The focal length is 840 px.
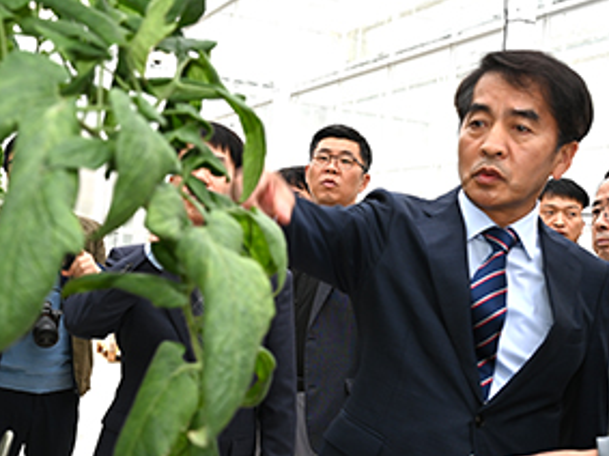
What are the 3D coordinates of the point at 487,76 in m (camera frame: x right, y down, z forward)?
(0.37, -0.30, 1.77)

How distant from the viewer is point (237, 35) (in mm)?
12352

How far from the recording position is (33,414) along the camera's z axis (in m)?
3.00

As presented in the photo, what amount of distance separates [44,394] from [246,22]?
9.85m

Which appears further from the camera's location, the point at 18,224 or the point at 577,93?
the point at 577,93

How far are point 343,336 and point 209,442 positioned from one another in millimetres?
2723

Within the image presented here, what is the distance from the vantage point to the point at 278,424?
7.50 ft

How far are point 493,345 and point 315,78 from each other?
935 centimetres

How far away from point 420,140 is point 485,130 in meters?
7.15

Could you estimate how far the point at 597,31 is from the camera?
7.14 m

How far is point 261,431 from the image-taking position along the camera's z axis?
2284 mm

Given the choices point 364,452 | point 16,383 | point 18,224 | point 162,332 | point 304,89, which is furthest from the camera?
point 304,89

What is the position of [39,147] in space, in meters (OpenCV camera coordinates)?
(-0.12, -0.04, 0.37)

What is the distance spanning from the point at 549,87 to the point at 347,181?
202cm

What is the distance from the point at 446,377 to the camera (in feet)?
5.08

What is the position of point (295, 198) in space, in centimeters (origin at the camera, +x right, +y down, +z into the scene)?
(-2, -5, 144)

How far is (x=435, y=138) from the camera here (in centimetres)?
860

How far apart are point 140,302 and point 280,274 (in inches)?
69.1

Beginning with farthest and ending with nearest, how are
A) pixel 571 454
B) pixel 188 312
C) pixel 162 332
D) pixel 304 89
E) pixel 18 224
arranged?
pixel 304 89 → pixel 162 332 → pixel 571 454 → pixel 188 312 → pixel 18 224

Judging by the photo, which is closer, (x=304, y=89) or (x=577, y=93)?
(x=577, y=93)

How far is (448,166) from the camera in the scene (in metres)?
8.22

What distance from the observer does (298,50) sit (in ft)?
35.7

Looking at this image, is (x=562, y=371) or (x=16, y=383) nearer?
(x=562, y=371)
